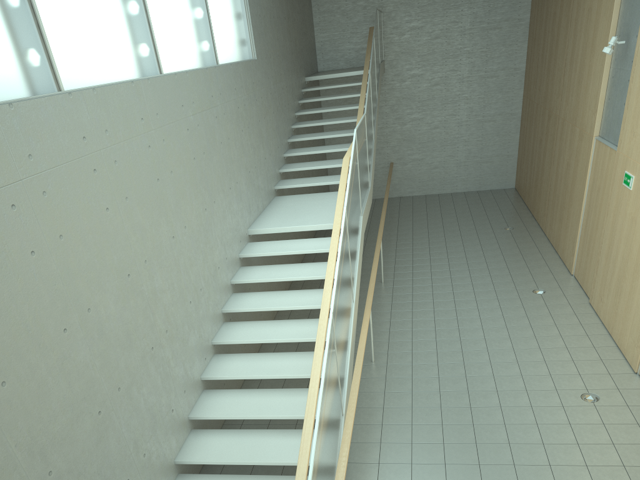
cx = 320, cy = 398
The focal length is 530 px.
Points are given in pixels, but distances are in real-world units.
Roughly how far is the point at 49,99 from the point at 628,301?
6.15 metres

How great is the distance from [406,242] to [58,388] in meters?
8.80

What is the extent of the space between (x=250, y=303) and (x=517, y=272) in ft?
16.5

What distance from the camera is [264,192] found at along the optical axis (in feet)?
26.1

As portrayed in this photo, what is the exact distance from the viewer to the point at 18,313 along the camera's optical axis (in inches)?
119

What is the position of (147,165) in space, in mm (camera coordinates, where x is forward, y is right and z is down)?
(4509, -1462, -1979)

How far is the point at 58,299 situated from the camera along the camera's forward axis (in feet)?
11.0

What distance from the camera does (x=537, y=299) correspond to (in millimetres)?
8007

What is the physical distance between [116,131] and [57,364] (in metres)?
1.95

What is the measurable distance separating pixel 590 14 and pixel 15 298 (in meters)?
8.64

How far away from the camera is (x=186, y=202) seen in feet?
17.3

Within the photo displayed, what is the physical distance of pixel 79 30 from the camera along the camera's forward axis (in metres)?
3.66

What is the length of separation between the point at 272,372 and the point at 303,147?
723cm

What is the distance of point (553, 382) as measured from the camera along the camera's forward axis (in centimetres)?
615

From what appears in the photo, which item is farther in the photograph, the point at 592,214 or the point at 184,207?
the point at 592,214

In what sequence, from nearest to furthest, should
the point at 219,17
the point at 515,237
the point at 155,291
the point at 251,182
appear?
the point at 155,291, the point at 219,17, the point at 251,182, the point at 515,237

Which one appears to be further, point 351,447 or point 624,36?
point 624,36

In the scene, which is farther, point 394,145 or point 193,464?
point 394,145

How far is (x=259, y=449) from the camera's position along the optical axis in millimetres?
4933

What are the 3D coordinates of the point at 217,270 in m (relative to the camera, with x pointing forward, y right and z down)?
(6.07, -1.17, -1.47)

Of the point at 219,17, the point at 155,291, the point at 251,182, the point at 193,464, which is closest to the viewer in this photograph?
the point at 155,291

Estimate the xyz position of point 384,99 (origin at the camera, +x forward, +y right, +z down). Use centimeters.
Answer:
(1268, 155, -716)

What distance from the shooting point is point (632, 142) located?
6.11 m
